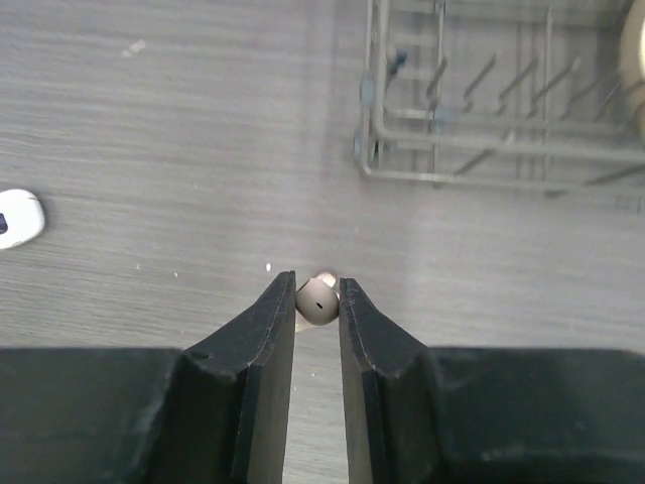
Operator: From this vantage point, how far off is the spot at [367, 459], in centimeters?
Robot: 6.1
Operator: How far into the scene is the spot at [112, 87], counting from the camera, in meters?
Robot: 0.359
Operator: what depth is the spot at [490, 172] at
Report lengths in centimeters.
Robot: 33.8
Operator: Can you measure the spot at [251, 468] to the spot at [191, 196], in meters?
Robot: 0.307
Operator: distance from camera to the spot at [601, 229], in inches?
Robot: 13.0
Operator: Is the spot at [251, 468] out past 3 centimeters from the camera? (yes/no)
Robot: yes
